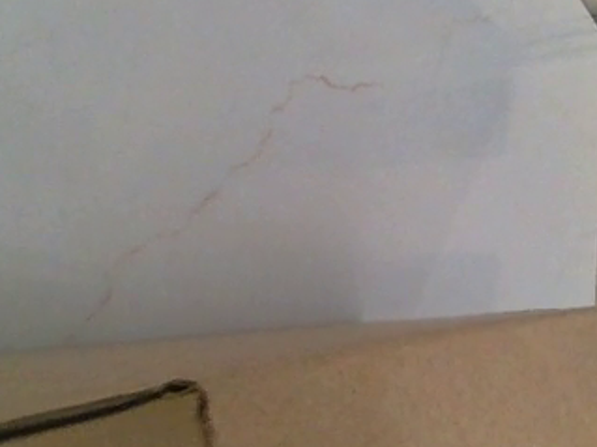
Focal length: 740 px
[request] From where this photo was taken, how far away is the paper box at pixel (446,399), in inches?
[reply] Roughly 4.3in.
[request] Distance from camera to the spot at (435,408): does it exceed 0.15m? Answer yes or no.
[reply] No.
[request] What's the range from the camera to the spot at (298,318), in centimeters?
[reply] Roughly 33.7cm.
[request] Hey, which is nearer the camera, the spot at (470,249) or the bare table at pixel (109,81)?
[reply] The bare table at pixel (109,81).
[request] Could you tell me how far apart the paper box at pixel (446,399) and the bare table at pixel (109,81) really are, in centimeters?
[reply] Roughly 18.8cm.
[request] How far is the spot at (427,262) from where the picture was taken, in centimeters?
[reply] Roughly 43.3cm.
